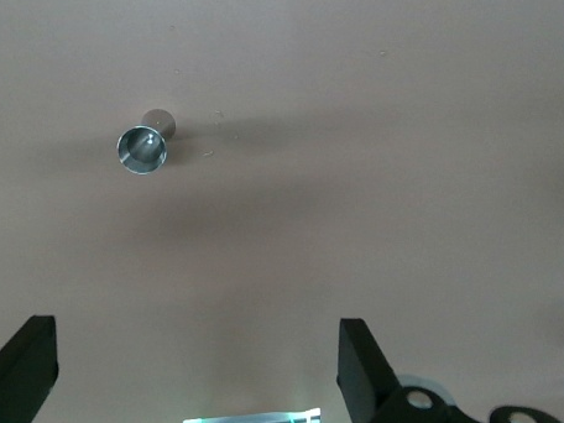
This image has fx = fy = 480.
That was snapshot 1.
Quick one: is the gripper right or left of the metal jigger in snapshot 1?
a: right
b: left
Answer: a: right
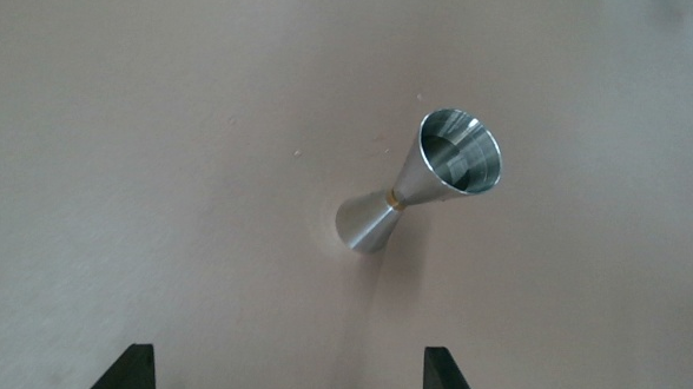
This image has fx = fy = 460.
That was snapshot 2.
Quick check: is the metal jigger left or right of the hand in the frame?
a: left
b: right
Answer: b: right
